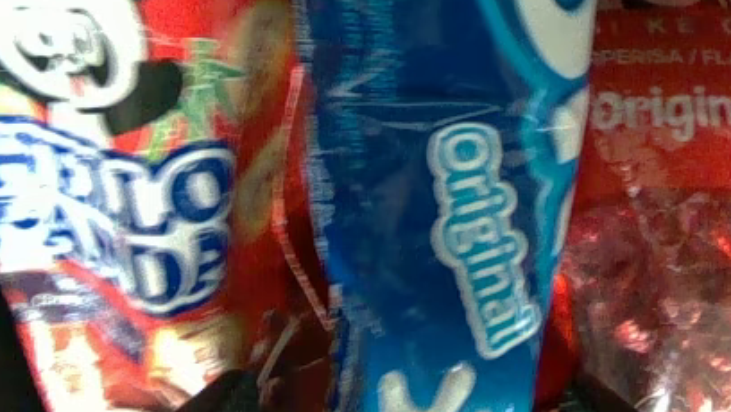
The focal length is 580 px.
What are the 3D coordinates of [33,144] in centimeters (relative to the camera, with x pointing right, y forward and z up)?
(-4.5, 8.1, 0.8)

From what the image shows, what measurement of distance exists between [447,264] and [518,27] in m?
0.030

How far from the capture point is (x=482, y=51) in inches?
2.50

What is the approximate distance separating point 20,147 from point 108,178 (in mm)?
13

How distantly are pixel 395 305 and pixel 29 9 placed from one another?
0.193 ft

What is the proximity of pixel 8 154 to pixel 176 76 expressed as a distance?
2.8 centimetres

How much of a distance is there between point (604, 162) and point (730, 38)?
0.028 m

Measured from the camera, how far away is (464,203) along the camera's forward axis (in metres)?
0.071

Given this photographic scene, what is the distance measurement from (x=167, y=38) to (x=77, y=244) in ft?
0.112

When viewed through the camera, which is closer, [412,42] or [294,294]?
[412,42]

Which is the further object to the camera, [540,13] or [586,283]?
[586,283]

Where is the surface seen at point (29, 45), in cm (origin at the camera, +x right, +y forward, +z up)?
(-4.2, 7.5, 2.0)

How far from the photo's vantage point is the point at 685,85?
0.089m

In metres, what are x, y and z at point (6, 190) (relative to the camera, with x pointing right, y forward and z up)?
(-0.051, 0.085, 0.002)

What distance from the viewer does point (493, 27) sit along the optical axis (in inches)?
2.46

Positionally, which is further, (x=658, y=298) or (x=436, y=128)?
(x=658, y=298)

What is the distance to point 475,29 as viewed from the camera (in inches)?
2.46

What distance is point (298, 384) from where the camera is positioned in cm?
9.9

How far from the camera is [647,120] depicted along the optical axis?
0.295 ft

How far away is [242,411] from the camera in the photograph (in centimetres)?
9.2

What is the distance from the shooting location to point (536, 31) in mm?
64
